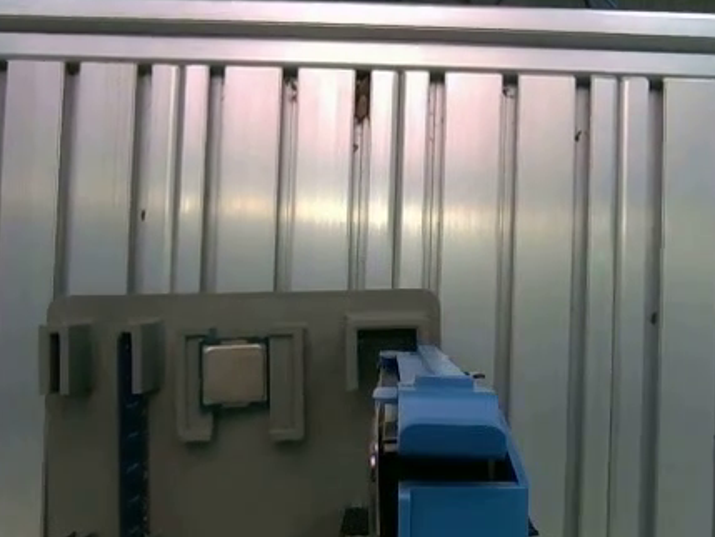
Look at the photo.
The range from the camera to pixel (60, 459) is 34.9 cm.
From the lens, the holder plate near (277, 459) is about 34.5 cm away.
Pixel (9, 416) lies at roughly 36.1 cm from the camera.
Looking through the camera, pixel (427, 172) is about 36.4 cm away.
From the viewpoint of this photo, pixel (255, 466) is 34.5 cm away.
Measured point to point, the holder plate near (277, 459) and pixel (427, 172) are 17.3 cm apart.
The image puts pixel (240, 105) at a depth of 36.6 cm.
